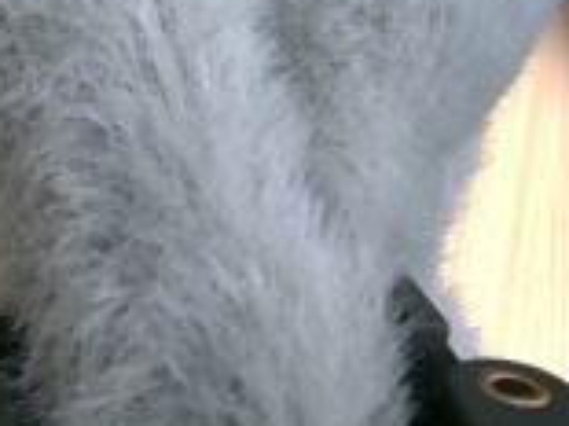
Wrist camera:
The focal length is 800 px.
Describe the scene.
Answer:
Fluffy, pale grey plush material fills most of this blurry close-up. Dark parts show at the lower right, one of them rounded with a brass-coloured ring around a hole. A bright, light wood-like surface is visible along the right side.
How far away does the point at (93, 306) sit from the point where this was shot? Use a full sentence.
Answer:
From the lens, the point at (93, 306) is about 73mm away.
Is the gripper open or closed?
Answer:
It's not possible to tell, since too little of the gripper can be seen.
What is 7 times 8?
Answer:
7 times 8 is 56.
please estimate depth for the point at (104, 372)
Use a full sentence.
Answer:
The z-distance from the camera to the point at (104, 372) is 72mm.
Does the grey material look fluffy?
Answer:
Yes, it looks fluffy.
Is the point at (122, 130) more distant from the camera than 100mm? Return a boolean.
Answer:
false
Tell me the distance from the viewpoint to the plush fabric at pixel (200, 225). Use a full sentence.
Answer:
Relative to the camera, the plush fabric at pixel (200, 225) sits at a depth of 75mm.
